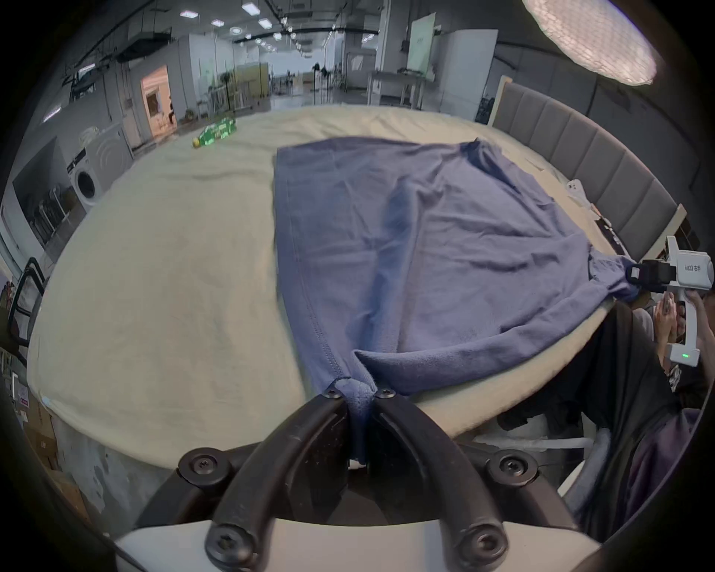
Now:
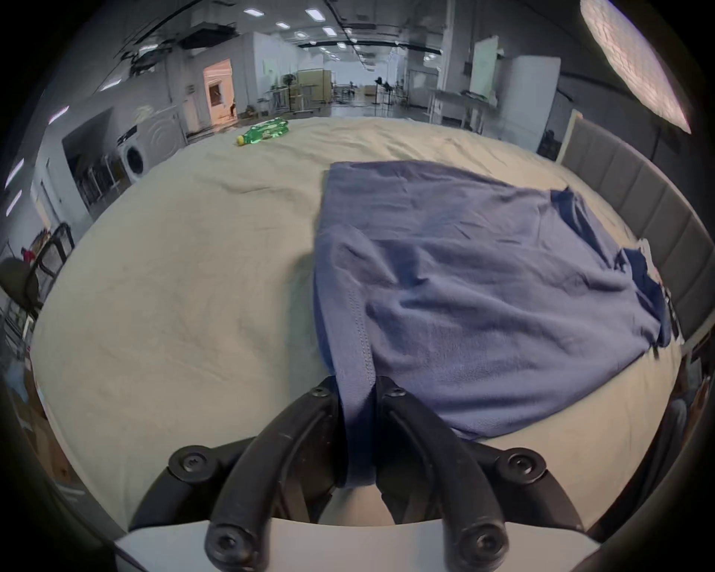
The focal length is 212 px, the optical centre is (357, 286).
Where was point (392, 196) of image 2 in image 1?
[324, 163]
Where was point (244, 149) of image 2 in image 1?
[200, 150]
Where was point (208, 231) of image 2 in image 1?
[190, 209]
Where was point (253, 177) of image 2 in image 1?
[216, 168]
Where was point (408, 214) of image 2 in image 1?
[335, 172]
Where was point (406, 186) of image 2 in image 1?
[333, 156]
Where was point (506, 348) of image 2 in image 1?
[408, 233]
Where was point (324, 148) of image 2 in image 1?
[269, 139]
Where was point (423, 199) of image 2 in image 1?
[347, 162]
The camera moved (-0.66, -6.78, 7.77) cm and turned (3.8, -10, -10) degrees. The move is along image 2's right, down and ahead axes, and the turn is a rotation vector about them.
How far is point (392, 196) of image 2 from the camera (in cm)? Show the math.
In image 1: (324, 163)
Lens distortion: too large to triangulate
Depth by eye ≈ 21.5 cm
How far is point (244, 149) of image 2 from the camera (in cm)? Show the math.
In image 1: (200, 150)
Lens distortion: too large to triangulate
Depth by eye ≈ 40.5 cm
